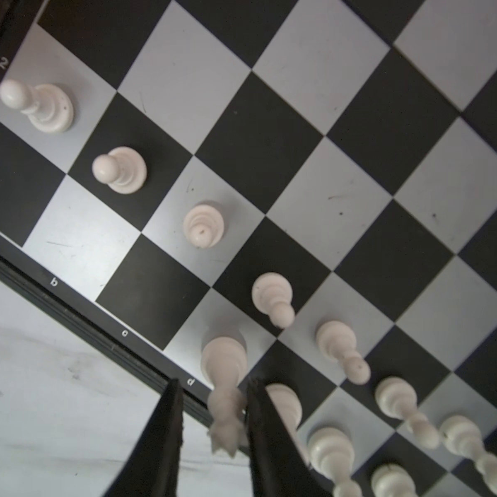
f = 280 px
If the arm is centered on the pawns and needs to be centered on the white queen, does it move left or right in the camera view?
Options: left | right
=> left
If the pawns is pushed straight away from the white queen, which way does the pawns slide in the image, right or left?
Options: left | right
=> right
